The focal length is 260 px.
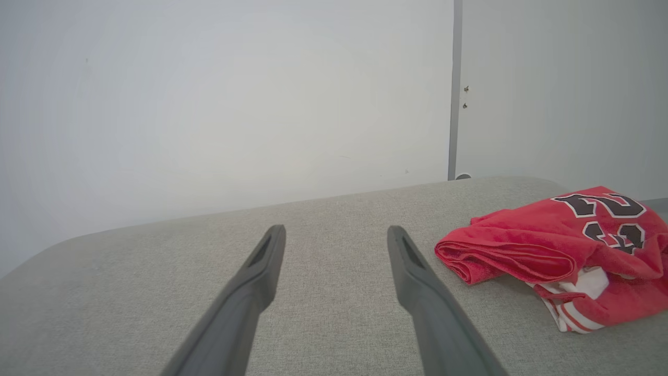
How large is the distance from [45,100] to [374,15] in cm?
77.8

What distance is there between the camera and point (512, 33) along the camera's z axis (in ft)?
1.716

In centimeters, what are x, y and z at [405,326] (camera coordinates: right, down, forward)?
(6.5, 12.4, 22.8)

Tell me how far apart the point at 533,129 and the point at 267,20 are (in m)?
0.656

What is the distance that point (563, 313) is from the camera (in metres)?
0.204

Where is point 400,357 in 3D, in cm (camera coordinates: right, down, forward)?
(5.5, 13.8, 20.7)

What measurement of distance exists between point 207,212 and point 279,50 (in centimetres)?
46.7

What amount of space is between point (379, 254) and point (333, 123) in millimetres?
366

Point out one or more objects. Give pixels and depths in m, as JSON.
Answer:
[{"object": "garment", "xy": [563, 245], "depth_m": 0.213}]

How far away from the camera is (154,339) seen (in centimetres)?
26.0

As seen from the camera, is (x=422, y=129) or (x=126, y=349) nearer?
(x=126, y=349)

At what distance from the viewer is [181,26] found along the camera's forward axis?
0.500 metres

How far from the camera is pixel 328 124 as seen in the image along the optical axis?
593 millimetres

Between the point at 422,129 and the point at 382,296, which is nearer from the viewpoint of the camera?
the point at 382,296

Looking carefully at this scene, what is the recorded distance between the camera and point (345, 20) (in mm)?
493

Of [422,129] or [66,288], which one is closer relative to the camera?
[66,288]

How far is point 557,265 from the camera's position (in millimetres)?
210

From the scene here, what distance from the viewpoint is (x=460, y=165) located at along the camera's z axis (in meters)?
0.670
